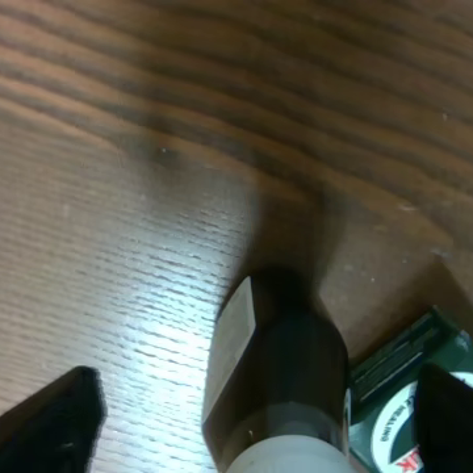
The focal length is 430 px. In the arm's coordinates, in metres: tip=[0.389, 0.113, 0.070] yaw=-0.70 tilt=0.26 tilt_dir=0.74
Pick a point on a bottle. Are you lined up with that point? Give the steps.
Bottle: pixel (276, 406)
Going straight down, the gripper lands at: (241, 376)
Error right in the picture ~ 0.008 m
Error up in the picture ~ -0.001 m
Picture right, in the arm's axes = (cos(yaw), sin(yaw)) = (cos(-0.70), sin(-0.70)) = (0.765, -0.644)
Picture up, in the arm's axes = (-sin(yaw), cos(yaw)) = (0.644, 0.765)
Move = error right * picture right + error up * picture up = 0.008 * (0.765, -0.644) + (-0.001) * (0.644, 0.765) = (0.005, -0.006) m
Target = tip + move = (0.389, 0.113) + (0.005, -0.006) = (0.394, 0.107) m
Length of the move = sqrt(0.005**2 + (-0.006)**2) = 0.008 m
Lined up (within 0.02 m)? 0.008 < 0.02, so yes
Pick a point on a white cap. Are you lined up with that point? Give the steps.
White cap: pixel (283, 453)
Going straight down, the gripper lands at: (241, 376)
Error right in the picture ~ 0.007 m
Error up in the picture ~ -0.002 m
Picture right, in the arm's axes = (cos(yaw), sin(yaw)) = (cos(-0.70), sin(-0.70)) = (0.765, -0.644)
Picture up, in the arm's axes = (-sin(yaw), cos(yaw)) = (0.644, 0.765)
Move = error right * picture right + error up * picture up = 0.007 * (0.765, -0.644) + (-0.002) * (0.644, 0.765) = (0.004, -0.006) m
Target = tip + move = (0.389, 0.113) + (0.004, -0.006) = (0.393, 0.107) m
Length of the move = sqrt(0.004**2 + (-0.006)**2) = 0.007 m
Lined up (within 0.02 m)? 0.007 < 0.02, so yes
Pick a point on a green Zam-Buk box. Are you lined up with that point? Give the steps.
Green Zam-Buk box: pixel (431, 342)
Going straight down, the gripper lands at: (241, 376)
Error right in the picture ~ 0.074 m
Error up in the picture ~ -0.018 m, after correcting for the viewing angle (in raw pixels, the point is above the landing spot)
Picture right, in the arm's axes = (cos(yaw), sin(yaw)) = (cos(-0.70), sin(-0.70)) = (0.765, -0.644)
Picture up, in the arm's axes = (-sin(yaw), cos(yaw)) = (0.644, 0.765)
Move = error right * picture right + error up * picture up = 0.074 * (0.765, -0.644) + (-0.018) * (0.644, 0.765) = (0.045, -0.061) m
Target = tip + move = (0.389, 0.113) + (0.045, -0.061) = (0.434, 0.052) m
Length of the move = sqrt(0.045**2 + (-0.061)**2) = 0.076 m
Lined up (within 0.02 m)? 0.076 >= 0.02, so no
